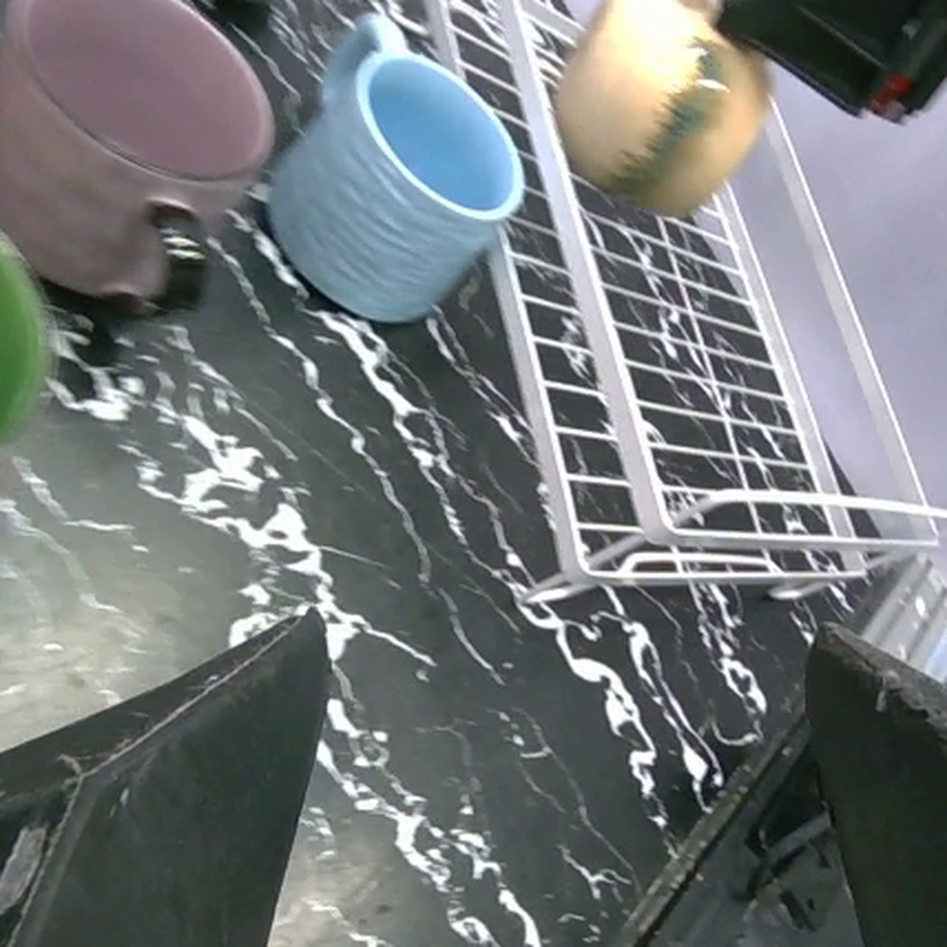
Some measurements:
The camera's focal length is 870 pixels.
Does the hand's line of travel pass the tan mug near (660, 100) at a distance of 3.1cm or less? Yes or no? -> no
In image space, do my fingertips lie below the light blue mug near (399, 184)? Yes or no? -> yes
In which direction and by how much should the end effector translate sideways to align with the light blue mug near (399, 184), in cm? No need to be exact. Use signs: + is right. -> -8
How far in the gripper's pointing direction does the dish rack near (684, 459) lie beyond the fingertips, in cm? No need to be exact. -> 33
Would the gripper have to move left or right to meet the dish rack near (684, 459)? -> right
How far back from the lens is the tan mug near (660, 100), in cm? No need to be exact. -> 40
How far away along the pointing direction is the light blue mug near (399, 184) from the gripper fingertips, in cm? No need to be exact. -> 27
